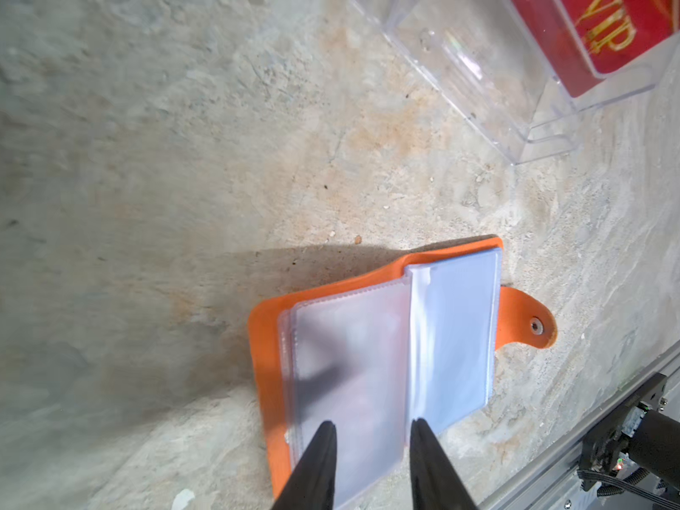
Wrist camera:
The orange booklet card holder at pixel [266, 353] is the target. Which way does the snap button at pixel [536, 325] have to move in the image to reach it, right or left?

Left

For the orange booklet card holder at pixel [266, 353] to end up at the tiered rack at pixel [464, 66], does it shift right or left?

Right

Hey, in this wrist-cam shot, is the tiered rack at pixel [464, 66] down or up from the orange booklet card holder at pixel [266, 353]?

Up

